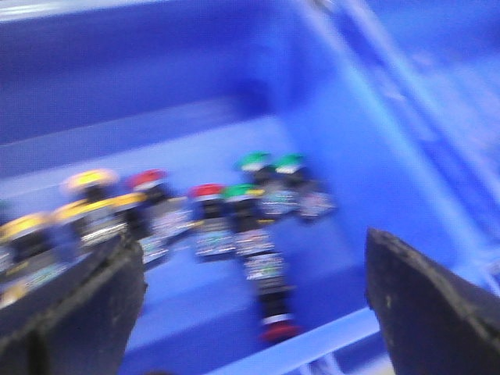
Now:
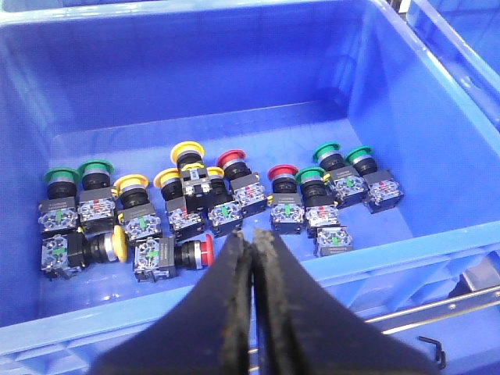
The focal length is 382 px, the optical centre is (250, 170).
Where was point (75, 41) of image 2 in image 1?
out of view
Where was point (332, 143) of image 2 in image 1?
[260, 152]
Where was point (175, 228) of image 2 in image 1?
hidden
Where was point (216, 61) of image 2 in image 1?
[116, 67]
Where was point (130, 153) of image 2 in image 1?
[26, 182]
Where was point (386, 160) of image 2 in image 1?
[318, 166]
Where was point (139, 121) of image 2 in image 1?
[33, 139]
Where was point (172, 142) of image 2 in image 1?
[77, 162]
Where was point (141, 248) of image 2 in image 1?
hidden
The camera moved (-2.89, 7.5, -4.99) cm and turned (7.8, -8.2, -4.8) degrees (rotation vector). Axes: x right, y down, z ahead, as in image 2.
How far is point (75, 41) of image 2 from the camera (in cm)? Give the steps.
Same point in image 1: out of view, so can't triangulate
Depth ≈ 40.8 cm
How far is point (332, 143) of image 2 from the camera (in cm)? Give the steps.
Same point in image 1: (260, 152)
Lens distortion: small
Corrected for the turn = (260, 152) rotated by (-7.8, 8.2, 4.8) degrees = (315, 207)
Parallax in y = 207 − 143 = 64 px
Pixels from centre = 207 − 170 = 37 px
Depth = (focal length × move down − pixels from centre × move ahead) / parallax = (382 × 7.5 − 37 × (-4.99)) / 64 = (2865 − (-184.63)) / 64 = 3049.63 / 64 = 47.7 cm
